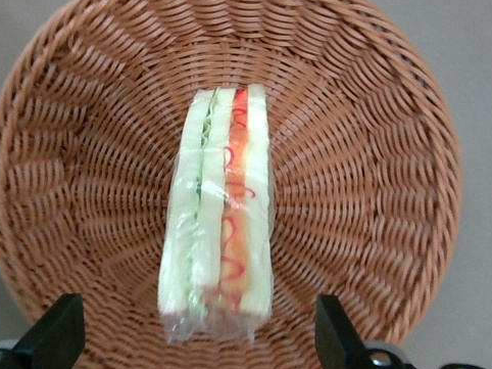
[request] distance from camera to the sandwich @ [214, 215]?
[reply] 193 millimeters
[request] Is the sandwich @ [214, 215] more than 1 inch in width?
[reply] yes
